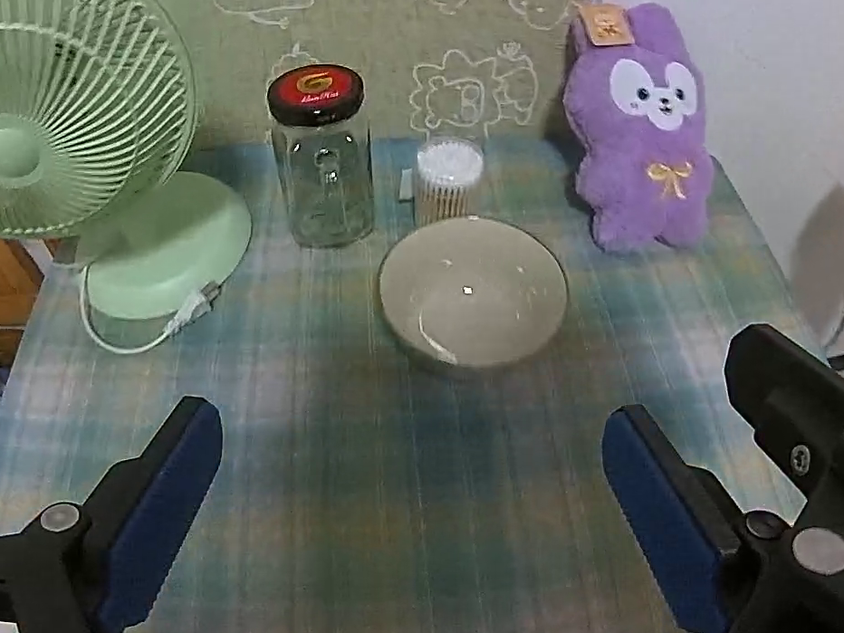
The real width of the bowl at [471, 293] is roughly 5 inches.
Measured from the camera, the bowl at [471, 293] is 16 inches away.
The segment joining the bowl at [471, 293] and the purple plush toy at [631, 101] has a length of 8 inches.
